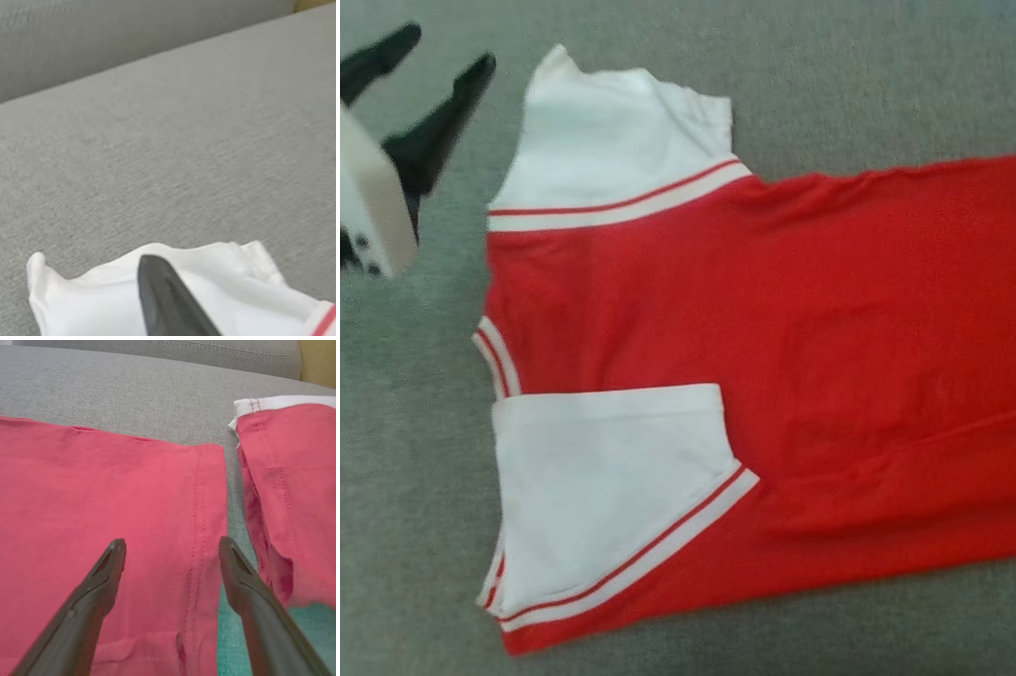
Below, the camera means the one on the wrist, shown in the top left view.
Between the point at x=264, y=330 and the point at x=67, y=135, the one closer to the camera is the point at x=264, y=330.
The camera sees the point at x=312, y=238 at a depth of 278 millimeters.
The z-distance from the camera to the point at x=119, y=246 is 239 millimeters.
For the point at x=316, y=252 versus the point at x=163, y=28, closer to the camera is the point at x=316, y=252.
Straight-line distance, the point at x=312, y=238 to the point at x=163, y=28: 312 millimeters.
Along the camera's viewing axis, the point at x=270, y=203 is 287 millimeters out.
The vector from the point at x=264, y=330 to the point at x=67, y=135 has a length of 149 millimeters.
